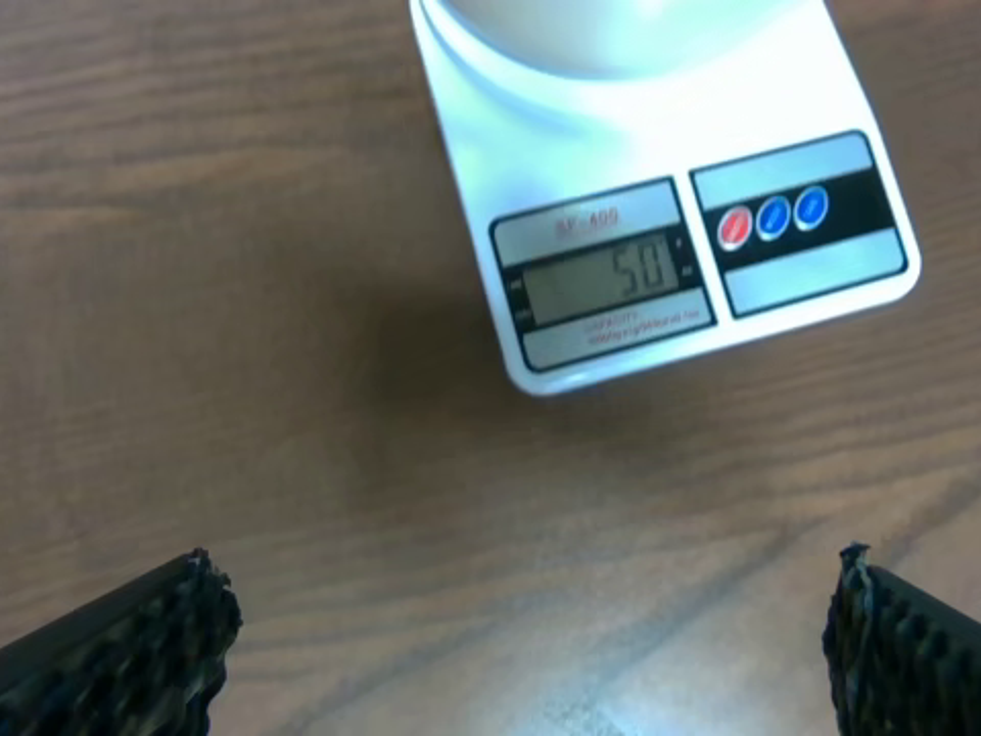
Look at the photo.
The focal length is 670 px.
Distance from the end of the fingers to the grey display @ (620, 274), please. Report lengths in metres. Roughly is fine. 0.15 m
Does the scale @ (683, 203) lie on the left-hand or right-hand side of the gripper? right
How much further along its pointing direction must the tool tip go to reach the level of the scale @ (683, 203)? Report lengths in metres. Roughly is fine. 0.16 m
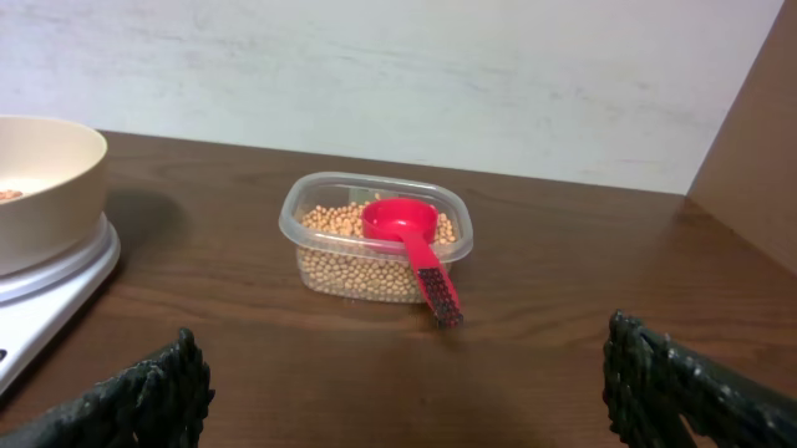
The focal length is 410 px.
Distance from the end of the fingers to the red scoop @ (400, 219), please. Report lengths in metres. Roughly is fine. 0.26 m
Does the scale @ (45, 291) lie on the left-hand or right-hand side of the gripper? left
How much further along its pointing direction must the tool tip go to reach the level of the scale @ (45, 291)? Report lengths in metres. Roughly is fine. 0.16 m
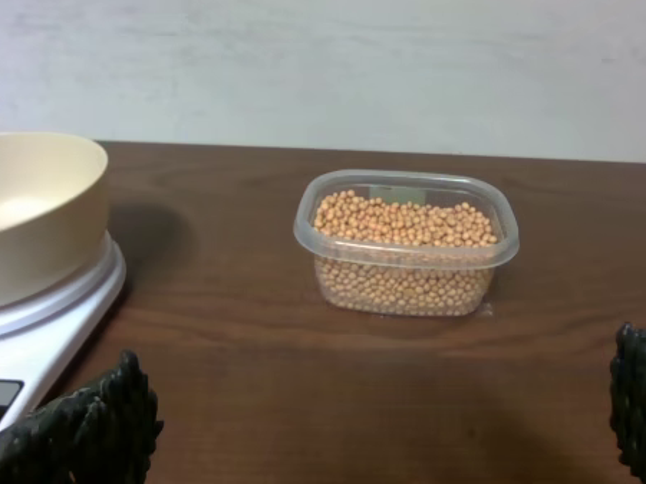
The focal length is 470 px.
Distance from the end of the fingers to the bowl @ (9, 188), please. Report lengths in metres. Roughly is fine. 0.40 m
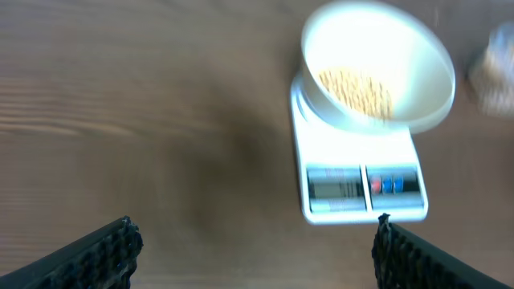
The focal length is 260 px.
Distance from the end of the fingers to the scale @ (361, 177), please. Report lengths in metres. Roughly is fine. 0.24 m
